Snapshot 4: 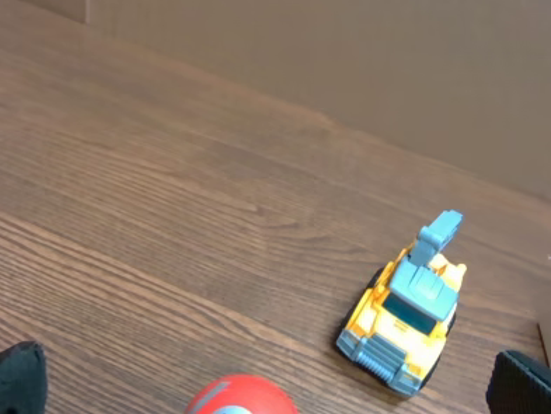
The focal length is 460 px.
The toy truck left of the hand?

No.

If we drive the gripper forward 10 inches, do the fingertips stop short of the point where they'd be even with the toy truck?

No.

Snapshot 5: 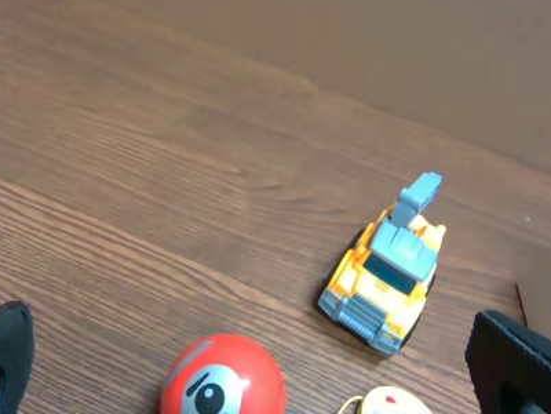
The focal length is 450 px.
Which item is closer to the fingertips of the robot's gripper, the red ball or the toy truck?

The red ball.

